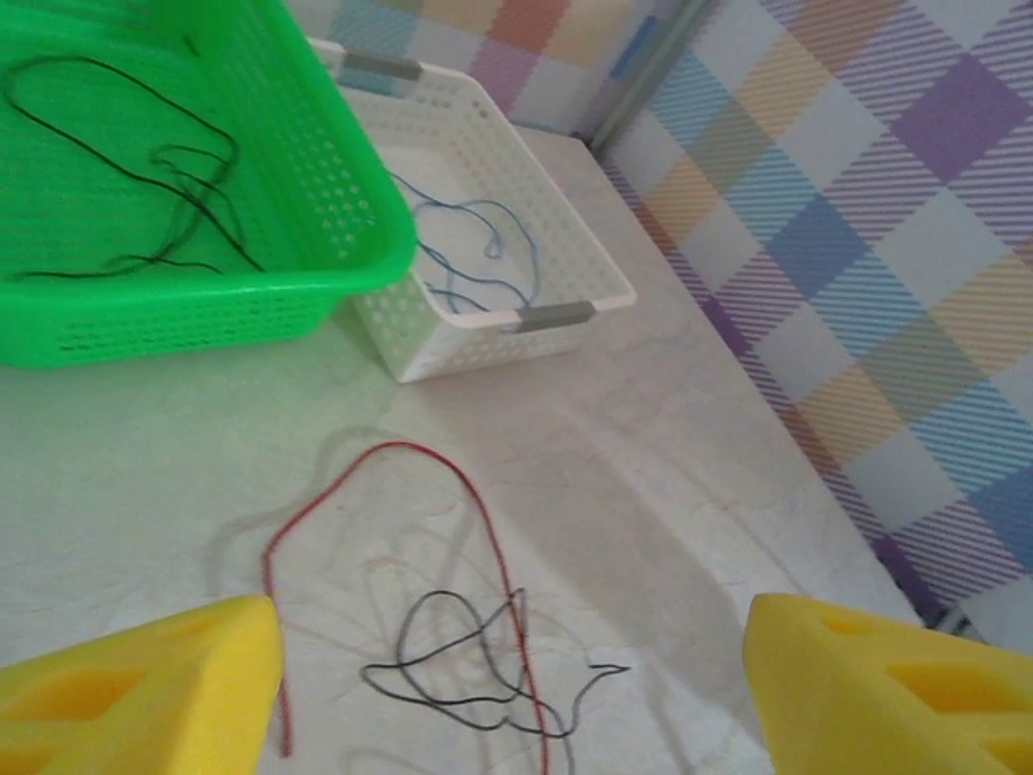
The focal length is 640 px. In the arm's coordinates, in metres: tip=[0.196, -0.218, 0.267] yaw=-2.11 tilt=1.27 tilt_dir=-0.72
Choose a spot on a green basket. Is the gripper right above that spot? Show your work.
Green basket: at (325, 218)
Where the gripper would land: below the image
Offset right in the image ≈ -0.037 m
Offset up in the image ≈ 0.347 m
Image right, in the arm's axes = (cos(yaw), sin(yaw)) = (cos(-2.11), sin(-2.11)) = (-0.513, -0.858)
Image up, in the arm's axes = (-sin(yaw), cos(yaw)) = (0.858, -0.513)
Move = offset right * image right + offset up * image up = -0.037 * (-0.513, -0.858) + 0.347 * (0.858, -0.513) = (0.317, -0.146) m
Goal = tip + move = (0.196, -0.218) + (0.317, -0.146) = (0.513, -0.364) m
Distance to move = sqrt(0.317^2 + (-0.146)^2) = 0.349 m
Lined up (within 0.02 m)? 0.349 >= 0.02, so no
